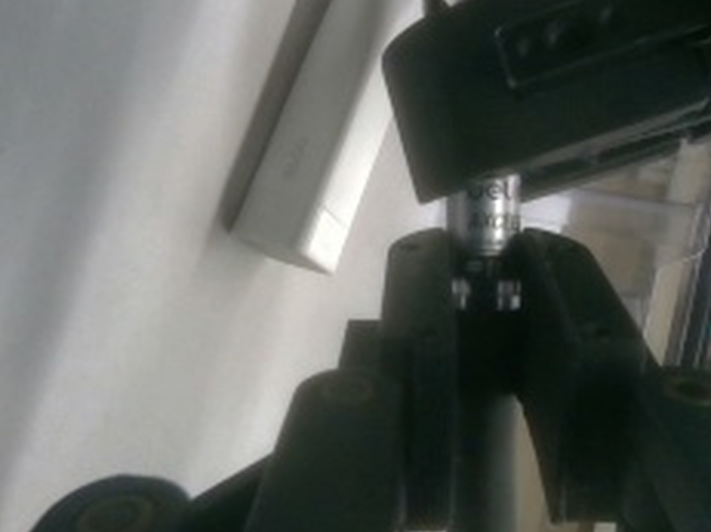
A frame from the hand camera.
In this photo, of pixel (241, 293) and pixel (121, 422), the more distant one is pixel (241, 293).
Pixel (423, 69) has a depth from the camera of 3.4 in.
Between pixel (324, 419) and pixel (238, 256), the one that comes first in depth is pixel (324, 419).
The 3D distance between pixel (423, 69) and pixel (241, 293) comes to 3.6 in.
